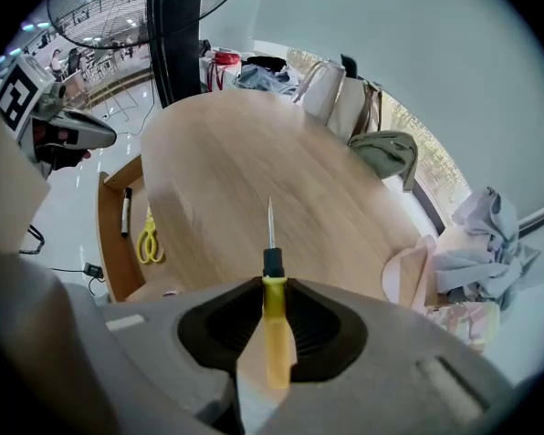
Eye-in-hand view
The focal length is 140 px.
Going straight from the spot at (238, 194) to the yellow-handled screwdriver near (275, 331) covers 19.1 cm.
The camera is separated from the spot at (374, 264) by 21.5 cm.
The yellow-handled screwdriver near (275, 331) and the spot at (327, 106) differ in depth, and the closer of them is the yellow-handled screwdriver near (275, 331).
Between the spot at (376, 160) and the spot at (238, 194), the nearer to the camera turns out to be the spot at (238, 194).
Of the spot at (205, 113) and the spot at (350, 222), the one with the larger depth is the spot at (205, 113).
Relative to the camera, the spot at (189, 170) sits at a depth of 22.2 cm.
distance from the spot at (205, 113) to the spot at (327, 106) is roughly 37.2 cm
